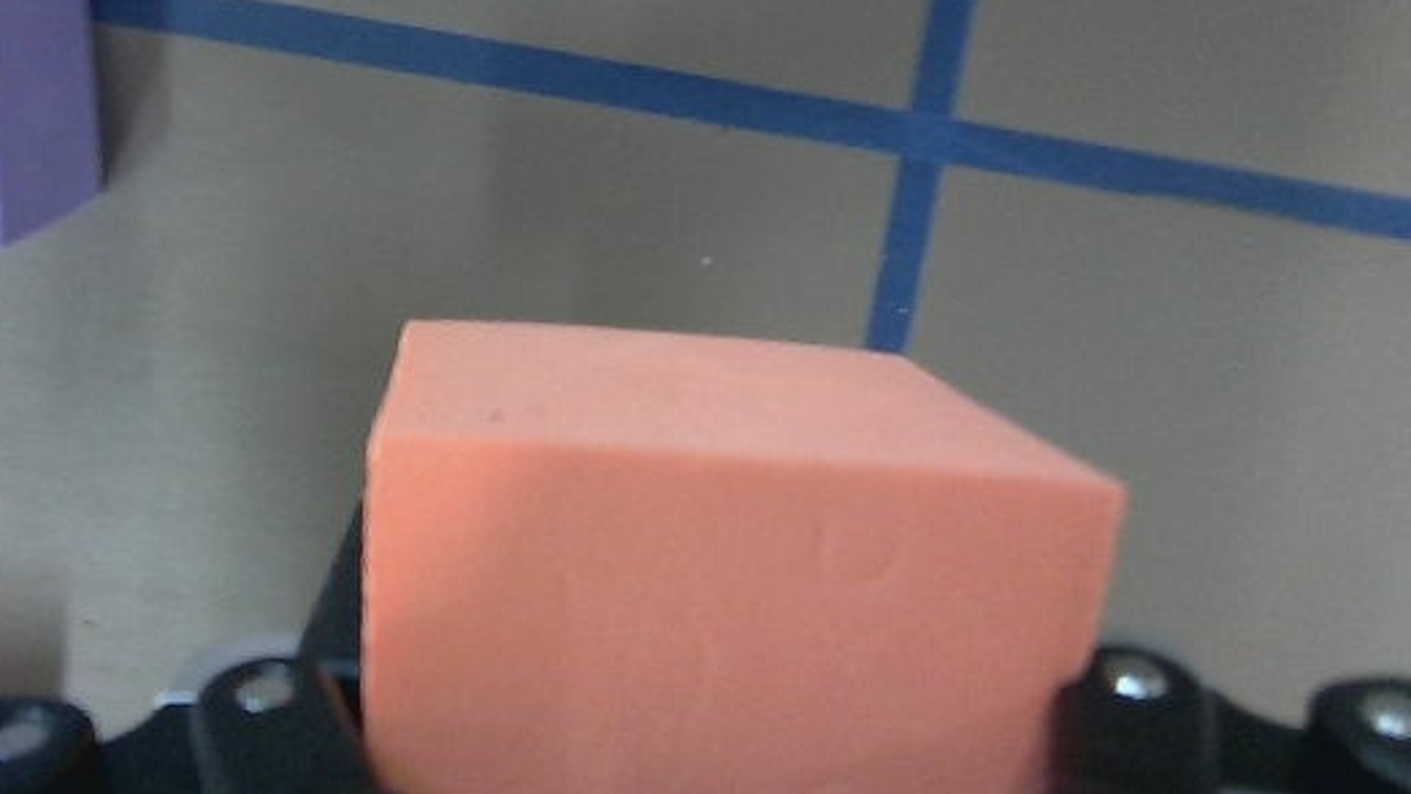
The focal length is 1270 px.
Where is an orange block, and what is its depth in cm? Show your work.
Location: (727, 613)
Edge pixels: (367, 608), (1092, 642)
Apparent size = sqrt((1092 - 367)^2 + (642 - 608)^2) = 726 px
Real size: about 6.3 cm
Depth = focal length * real size / apparent size = 1270 * 6.3 / 726 = 11.0 cm
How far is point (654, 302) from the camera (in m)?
0.277
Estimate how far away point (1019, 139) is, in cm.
27.6
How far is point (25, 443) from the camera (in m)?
0.274
